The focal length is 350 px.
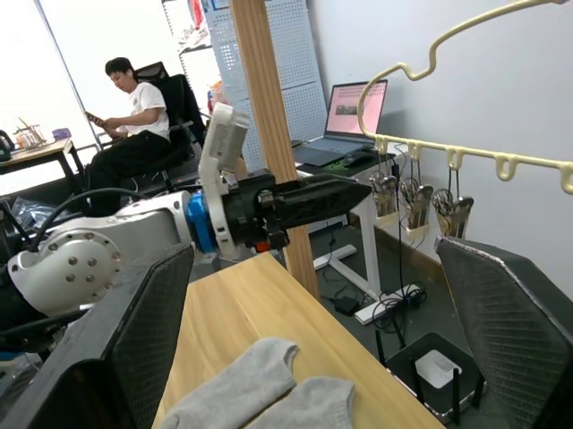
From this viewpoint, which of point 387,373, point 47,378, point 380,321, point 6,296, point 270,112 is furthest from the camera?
point 380,321

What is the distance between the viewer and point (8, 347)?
0.785ft

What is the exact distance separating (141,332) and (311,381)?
1.160ft

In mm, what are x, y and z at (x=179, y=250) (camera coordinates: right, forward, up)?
(-29, 95, -11)

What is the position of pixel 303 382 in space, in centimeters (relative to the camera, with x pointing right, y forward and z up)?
(1.9, 37.7, -18.7)

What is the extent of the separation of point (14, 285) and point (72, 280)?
0.122 ft

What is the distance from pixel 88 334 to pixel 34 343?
24.2cm

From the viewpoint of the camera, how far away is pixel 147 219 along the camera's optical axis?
0.26 m

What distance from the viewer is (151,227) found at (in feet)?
0.85

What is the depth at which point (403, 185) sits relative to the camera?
0.870 feet

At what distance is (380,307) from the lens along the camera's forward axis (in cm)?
120.4

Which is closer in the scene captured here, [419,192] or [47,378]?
[47,378]

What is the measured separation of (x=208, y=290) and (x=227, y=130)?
41.1 centimetres

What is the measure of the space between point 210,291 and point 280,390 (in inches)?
10.01

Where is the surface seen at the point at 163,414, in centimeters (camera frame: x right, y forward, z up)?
(-13.8, 38.7, -22.8)

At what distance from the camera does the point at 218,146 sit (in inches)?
9.98

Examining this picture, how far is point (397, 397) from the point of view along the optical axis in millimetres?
352

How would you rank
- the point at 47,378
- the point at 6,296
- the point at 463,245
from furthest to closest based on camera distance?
the point at 6,296 → the point at 463,245 → the point at 47,378

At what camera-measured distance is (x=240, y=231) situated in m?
0.27

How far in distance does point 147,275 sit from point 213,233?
0.645ft

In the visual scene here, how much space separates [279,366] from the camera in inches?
15.87

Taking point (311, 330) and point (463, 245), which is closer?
point (463, 245)
